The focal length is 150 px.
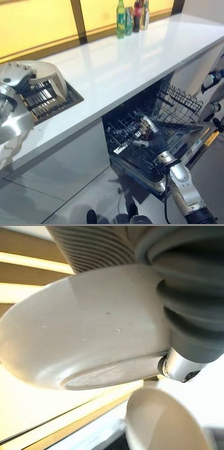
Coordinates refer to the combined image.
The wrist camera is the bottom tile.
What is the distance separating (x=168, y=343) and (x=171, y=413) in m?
0.187

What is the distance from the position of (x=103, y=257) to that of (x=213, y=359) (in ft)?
0.299

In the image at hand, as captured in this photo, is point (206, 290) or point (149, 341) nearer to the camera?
point (206, 290)

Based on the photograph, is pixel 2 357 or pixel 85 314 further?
pixel 2 357

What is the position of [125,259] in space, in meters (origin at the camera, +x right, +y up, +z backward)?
(0.008, 0.042, -0.080)

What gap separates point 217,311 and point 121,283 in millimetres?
44

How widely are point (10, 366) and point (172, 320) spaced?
0.115 meters

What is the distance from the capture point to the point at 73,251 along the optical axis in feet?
0.288

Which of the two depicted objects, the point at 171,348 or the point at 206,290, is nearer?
the point at 206,290

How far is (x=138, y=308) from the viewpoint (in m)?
0.076

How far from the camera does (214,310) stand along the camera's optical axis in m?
0.052

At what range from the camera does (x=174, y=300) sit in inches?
2.37

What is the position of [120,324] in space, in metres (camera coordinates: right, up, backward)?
(0.005, 0.007, -0.080)

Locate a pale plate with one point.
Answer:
(85, 333)

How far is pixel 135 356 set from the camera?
9.5 centimetres

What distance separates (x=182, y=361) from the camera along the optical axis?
0.348 ft

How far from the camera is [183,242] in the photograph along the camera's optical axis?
4.6 cm

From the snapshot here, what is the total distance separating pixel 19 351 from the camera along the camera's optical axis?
4.11 inches
